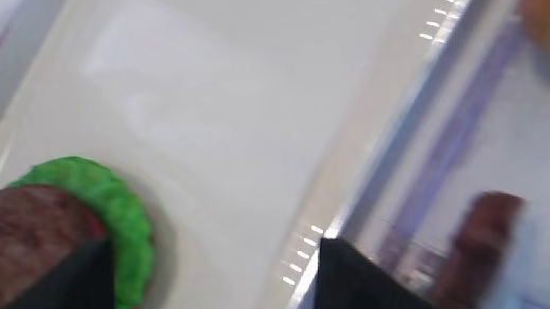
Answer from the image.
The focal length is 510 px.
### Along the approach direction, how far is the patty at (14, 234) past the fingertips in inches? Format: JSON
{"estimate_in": 4.9}

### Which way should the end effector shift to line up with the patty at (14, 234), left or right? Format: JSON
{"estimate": "left"}

